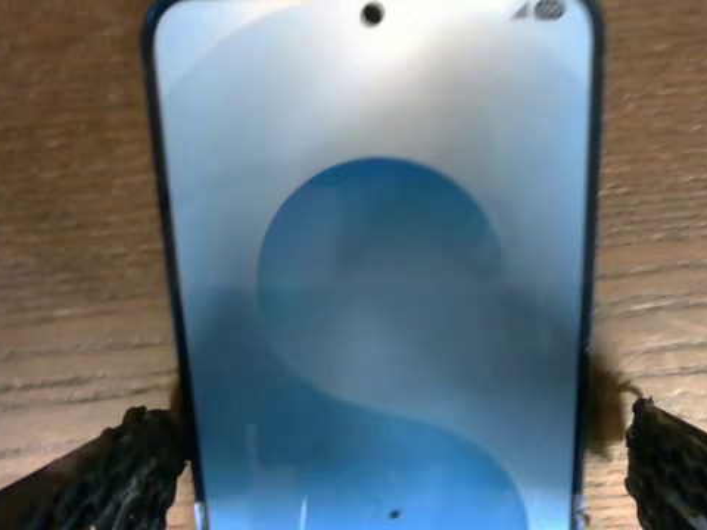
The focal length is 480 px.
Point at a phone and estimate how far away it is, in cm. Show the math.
Location: (374, 125)
Edges: (167, 265), (592, 265)
Size in pixels = 592 − 167 = 425 px
True size ≈ 8.3 cm
Distance = focal length × true size ÷ size in pixels = 480 × 8.3 ÷ 425 = 9.4 cm
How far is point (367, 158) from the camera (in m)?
0.089
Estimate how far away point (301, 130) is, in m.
0.088
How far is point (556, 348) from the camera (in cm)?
9.7
